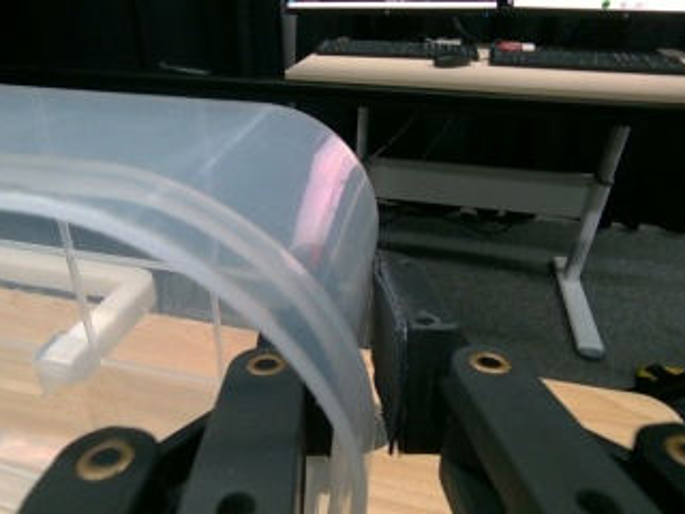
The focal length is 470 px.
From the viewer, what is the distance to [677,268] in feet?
5.867

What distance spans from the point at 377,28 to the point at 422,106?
693 mm

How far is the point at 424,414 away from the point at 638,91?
3.704ft

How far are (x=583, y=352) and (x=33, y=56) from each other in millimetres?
1799

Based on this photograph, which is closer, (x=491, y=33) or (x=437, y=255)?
(x=491, y=33)

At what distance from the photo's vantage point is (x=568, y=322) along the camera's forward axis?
1.511 metres

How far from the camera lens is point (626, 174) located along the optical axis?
6.229 feet

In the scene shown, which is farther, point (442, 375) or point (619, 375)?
point (619, 375)

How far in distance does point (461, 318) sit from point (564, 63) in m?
0.772

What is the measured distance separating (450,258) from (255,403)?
1.795m

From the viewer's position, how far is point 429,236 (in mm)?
1938

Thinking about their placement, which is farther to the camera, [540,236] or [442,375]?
[540,236]

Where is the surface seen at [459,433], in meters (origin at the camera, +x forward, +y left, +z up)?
(0.071, -0.017, -0.027)

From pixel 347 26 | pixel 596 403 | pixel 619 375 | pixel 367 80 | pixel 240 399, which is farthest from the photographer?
pixel 347 26

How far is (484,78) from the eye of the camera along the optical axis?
3.507 feet

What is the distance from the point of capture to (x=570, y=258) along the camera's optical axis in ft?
5.377

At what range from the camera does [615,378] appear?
1.328 meters

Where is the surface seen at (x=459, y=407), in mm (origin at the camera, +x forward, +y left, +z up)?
(69, -17, -22)

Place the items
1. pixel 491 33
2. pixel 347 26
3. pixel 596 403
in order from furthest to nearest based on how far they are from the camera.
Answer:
1. pixel 347 26
2. pixel 491 33
3. pixel 596 403

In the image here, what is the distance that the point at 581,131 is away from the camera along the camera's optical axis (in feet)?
5.620

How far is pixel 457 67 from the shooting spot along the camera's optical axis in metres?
1.153

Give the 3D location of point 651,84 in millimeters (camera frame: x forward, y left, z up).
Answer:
(1023, -654, 366)

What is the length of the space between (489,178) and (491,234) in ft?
1.362
